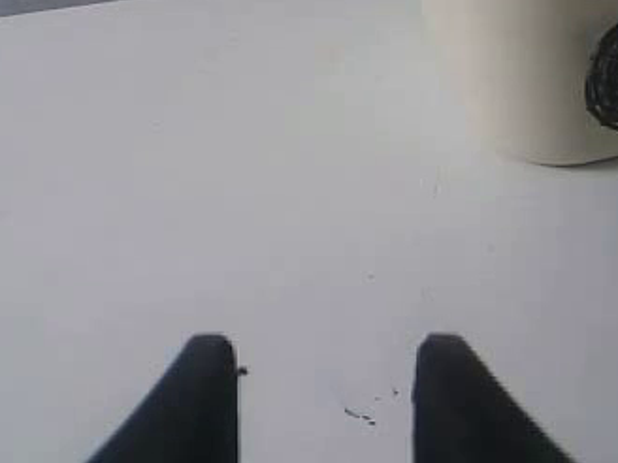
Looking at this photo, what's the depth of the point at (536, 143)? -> Approximately 43.5 centimeters.
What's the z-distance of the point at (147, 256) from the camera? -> Approximately 44.4 centimeters.
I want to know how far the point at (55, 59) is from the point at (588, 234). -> Approximately 42.2 centimeters.
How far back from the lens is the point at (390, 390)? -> Approximately 35.0 centimeters.
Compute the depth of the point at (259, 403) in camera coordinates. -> Approximately 35.6 centimeters.
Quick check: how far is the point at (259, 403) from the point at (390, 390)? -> Approximately 5.0 centimeters.
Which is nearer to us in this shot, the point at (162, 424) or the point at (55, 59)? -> The point at (162, 424).
